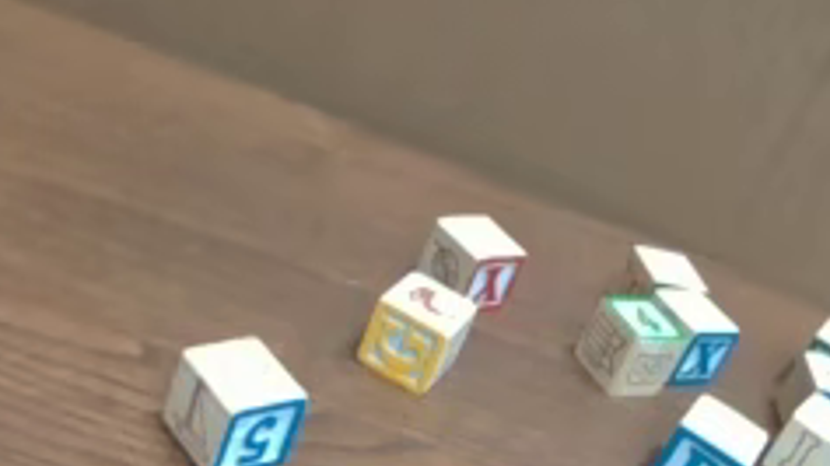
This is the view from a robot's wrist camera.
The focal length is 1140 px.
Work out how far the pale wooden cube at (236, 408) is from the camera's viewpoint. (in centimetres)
Roughly 34.0cm from the viewpoint.
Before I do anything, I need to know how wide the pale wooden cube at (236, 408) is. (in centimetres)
About 3.9cm.
